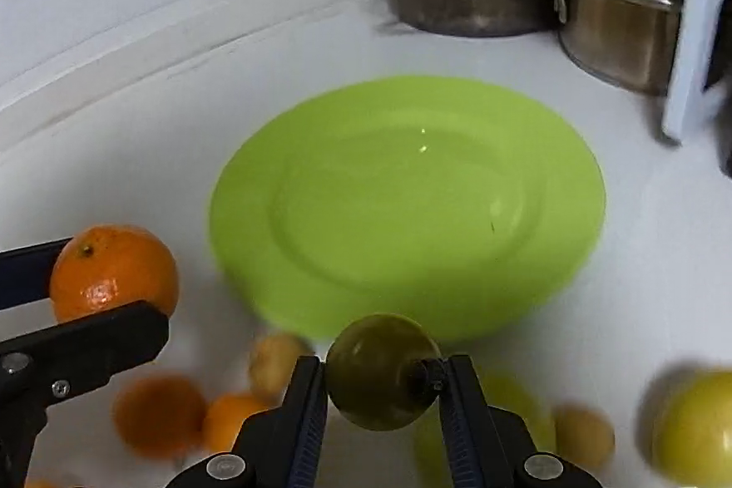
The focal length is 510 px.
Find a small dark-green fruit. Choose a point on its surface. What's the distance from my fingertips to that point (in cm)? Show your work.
Where the fingertips would meet: pixel (387, 372), depth ≈ 12.9 cm
Small dark-green fruit: pixel (384, 382), depth ≈ 11.0 cm
Forward = object depth - fingertip depth = 11.0 - 12.9 = -1.9 cm
Right of the fingertips ≈ -0.1 cm
Down from the fingertips ≈ -0.3 cm
Total distance = √(forward² + right² + down²) = √((-1.9)² + (-0.1)² + (-0.3)²) = 1.9 cm
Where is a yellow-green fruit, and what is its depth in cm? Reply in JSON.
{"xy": [717, 427], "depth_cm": 13.9}
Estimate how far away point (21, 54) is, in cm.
39.6
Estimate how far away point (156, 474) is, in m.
0.191
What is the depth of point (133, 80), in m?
0.469
